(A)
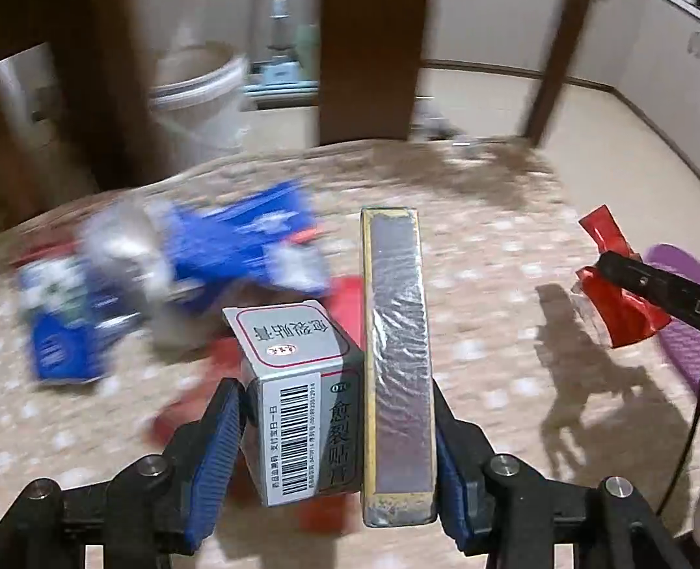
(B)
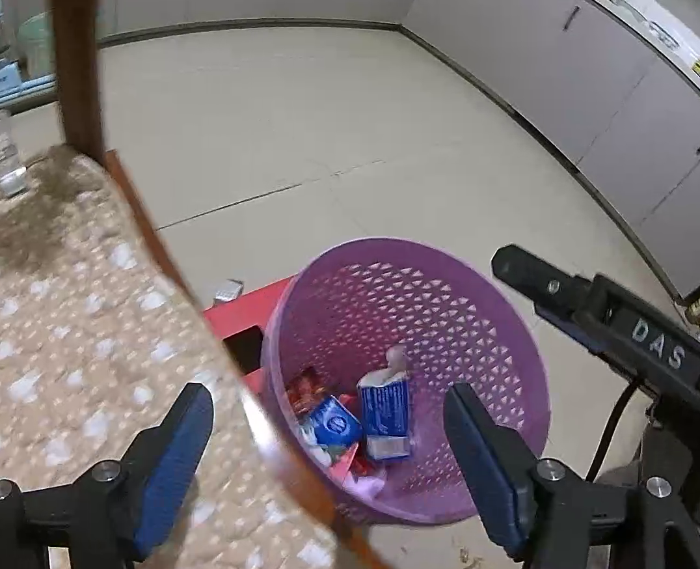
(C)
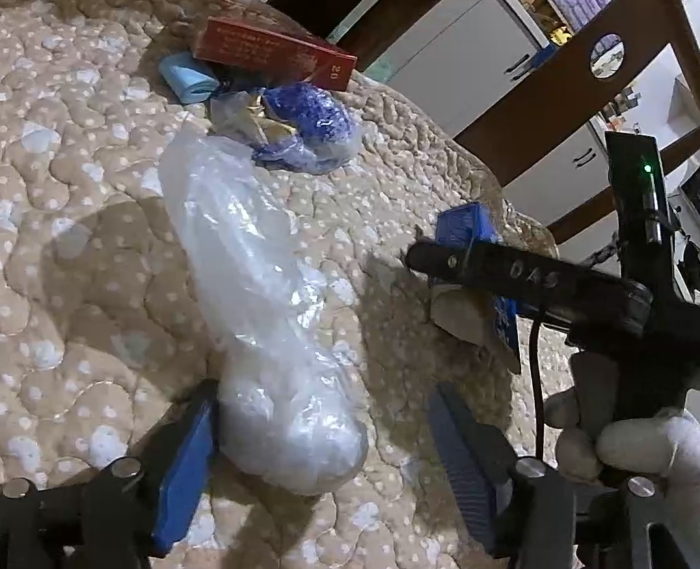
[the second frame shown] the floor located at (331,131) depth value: 107.6 cm.
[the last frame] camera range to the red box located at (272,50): 19.7 cm.
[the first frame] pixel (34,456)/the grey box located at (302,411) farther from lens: Pixel (34,456).
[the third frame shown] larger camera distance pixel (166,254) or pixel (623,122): Pixel (623,122).
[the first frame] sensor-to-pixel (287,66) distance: 112.1 cm.
